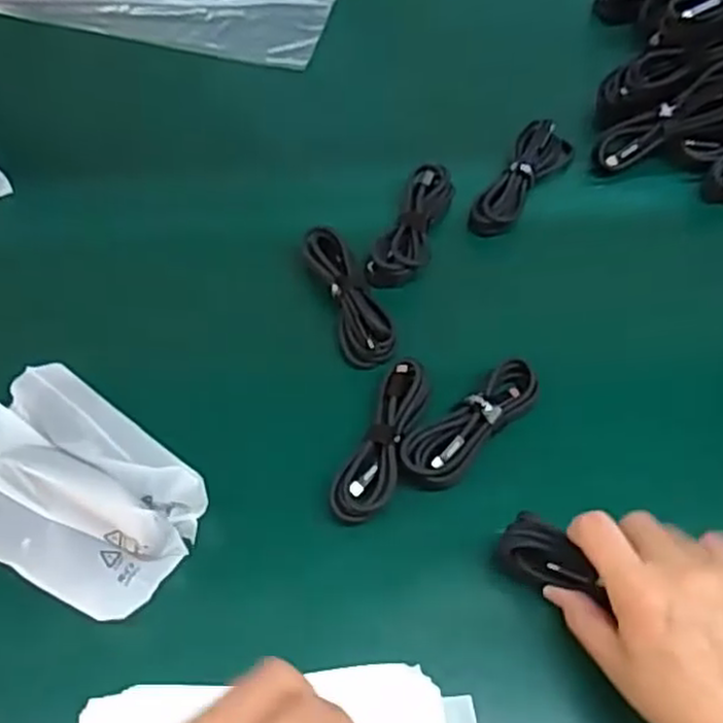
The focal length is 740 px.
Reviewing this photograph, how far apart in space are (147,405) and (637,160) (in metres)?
0.422

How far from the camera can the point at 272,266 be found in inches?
24.57

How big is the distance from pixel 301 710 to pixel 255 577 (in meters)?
0.181

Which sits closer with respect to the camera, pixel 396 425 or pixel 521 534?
pixel 521 534

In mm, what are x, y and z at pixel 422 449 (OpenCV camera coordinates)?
(36, 55, 447)

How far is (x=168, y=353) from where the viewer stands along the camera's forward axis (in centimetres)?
60.1

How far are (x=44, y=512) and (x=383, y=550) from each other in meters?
0.212

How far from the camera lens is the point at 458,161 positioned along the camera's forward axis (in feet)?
2.114

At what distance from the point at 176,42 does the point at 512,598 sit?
539 millimetres

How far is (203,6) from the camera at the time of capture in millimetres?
705

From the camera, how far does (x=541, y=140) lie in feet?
1.980

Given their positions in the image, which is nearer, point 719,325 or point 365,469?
point 365,469

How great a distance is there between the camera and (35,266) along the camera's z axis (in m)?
0.573

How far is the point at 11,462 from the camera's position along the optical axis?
1.377ft

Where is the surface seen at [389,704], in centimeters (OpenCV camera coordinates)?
(1.6, 18.5, 37.4)

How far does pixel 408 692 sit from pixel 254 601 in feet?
0.422

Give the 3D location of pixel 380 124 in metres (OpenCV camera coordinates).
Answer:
(0.014, -0.194, 0.669)

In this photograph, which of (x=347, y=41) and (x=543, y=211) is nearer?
(x=543, y=211)

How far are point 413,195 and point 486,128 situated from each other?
14.6cm

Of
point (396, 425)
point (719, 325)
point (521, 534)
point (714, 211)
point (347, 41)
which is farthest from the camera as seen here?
point (347, 41)

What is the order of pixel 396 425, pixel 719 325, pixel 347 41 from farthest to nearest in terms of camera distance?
1. pixel 347 41
2. pixel 719 325
3. pixel 396 425

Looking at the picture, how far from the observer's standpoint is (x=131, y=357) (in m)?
0.592

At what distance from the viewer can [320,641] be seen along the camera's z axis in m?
0.461
